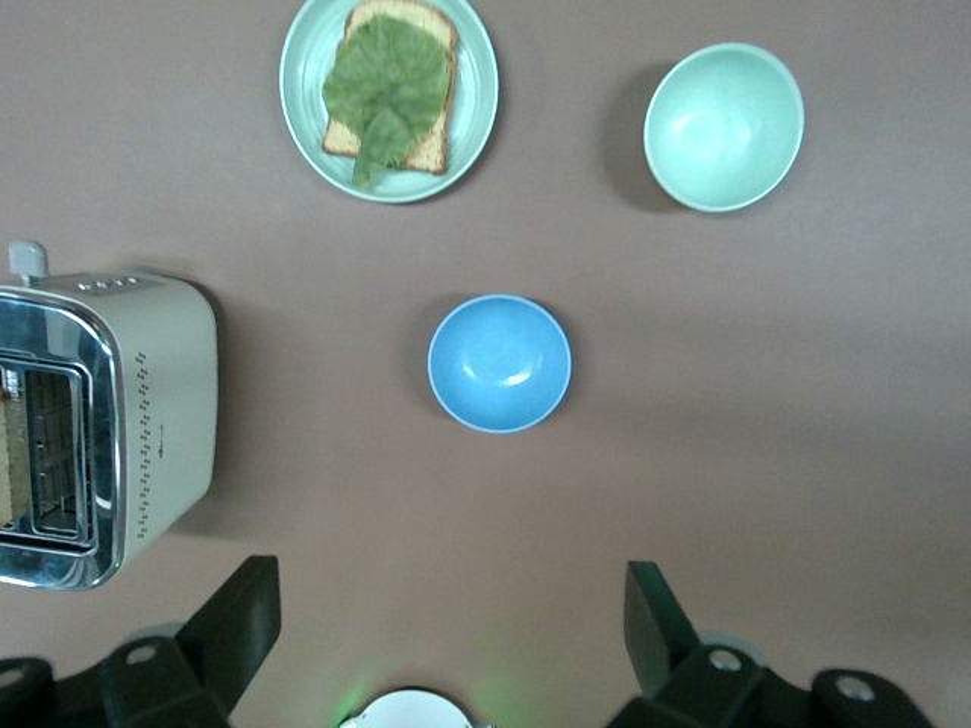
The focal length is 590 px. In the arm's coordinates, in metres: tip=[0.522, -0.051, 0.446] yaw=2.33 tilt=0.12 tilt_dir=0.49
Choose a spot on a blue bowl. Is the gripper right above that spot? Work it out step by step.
Blue bowl: pixel (501, 363)
Where the gripper would land: (493, 344)
Offset right in the image ≈ 0.008 m
Offset up in the image ≈ -0.020 m
Image right, in the arm's axes = (cos(yaw), sin(yaw)) = (cos(2.33), sin(2.33)) = (-0.688, 0.725)
Image up, in the arm's axes = (-sin(yaw), cos(yaw)) = (-0.725, -0.688)
Move = offset right × image right + offset up × image up = 0.008 × (-0.688, 0.725) + (-0.020) × (-0.725, -0.688) = (0.009, 0.020) m
New position = tip + move = (0.522, -0.051) + (0.009, 0.020) = (0.531, -0.031) m
Length of the move = √(0.009² + 0.020²) = 0.022 m
Lined up (within 0.02 m)? 0.022 ≥ 0.02, so no
